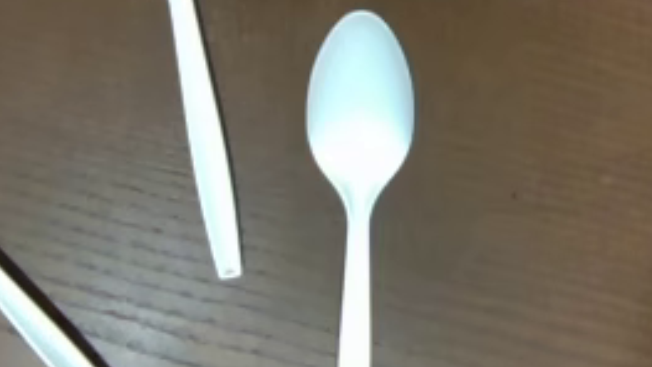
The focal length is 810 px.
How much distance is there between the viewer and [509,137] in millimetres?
287

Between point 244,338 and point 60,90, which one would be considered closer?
point 60,90

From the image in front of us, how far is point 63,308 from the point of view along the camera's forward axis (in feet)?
0.940

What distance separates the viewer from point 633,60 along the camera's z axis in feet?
0.936

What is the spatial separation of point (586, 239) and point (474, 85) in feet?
0.236

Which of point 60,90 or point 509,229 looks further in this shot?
point 509,229

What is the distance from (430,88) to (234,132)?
2.76 inches

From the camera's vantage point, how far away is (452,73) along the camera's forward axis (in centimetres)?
28.1

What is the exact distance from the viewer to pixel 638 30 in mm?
283

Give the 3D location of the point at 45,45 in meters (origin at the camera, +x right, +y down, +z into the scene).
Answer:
(-0.093, -0.046, 0.270)

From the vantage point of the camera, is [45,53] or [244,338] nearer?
[45,53]

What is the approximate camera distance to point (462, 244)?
0.961 feet

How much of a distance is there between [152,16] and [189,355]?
0.392 feet

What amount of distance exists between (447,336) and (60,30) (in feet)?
0.567

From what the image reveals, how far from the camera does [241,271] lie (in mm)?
289

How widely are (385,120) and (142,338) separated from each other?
0.115 metres

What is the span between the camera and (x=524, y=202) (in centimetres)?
29.2

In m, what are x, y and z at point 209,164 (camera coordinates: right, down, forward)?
(-0.040, -0.007, 0.280)

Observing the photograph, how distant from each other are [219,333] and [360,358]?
0.170 ft

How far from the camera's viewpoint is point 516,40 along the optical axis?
28.1 centimetres

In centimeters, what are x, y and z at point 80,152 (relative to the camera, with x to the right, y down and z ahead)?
(-8.3, -1.1, 27.7)
